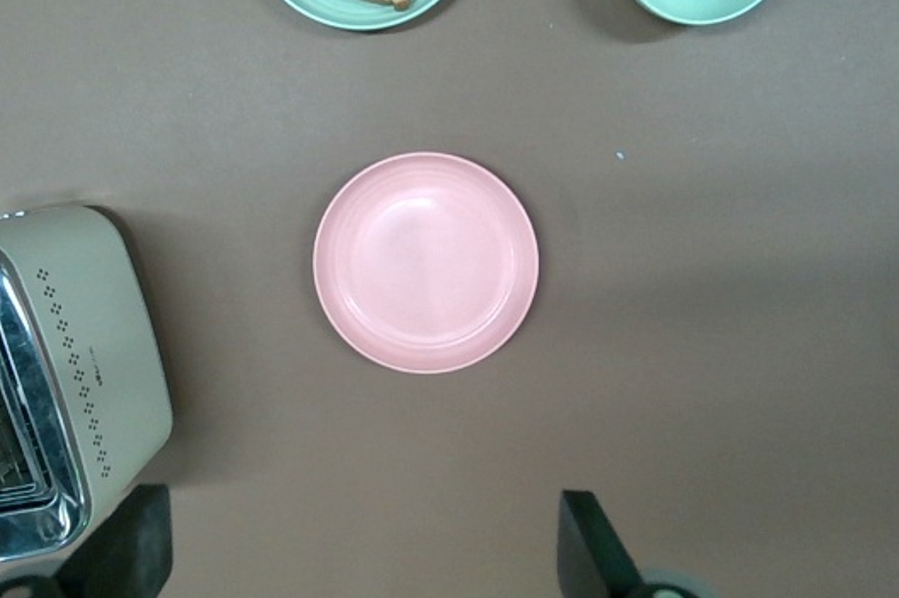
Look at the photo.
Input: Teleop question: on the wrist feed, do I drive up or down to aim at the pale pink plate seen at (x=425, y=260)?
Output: up
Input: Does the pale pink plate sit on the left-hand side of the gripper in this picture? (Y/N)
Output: N
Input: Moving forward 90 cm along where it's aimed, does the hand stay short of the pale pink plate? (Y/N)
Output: N
